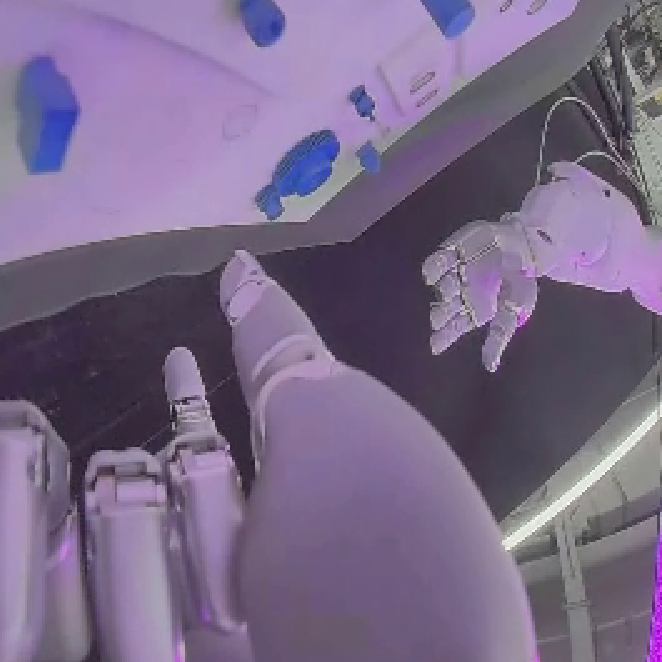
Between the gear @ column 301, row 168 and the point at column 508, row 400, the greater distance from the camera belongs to the point at column 508, row 400.
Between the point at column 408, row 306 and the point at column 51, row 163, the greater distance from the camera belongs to the point at column 408, row 306.
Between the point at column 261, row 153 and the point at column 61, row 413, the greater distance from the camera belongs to the point at column 61, row 413.
